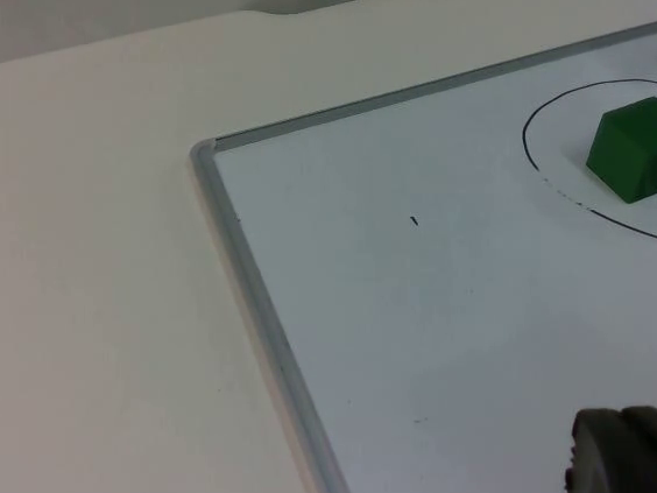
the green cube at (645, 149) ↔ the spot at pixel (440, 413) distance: 0.241m
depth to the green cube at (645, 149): 0.500m
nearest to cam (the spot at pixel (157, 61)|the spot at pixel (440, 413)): the spot at pixel (440, 413)
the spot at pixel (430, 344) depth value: 0.451m
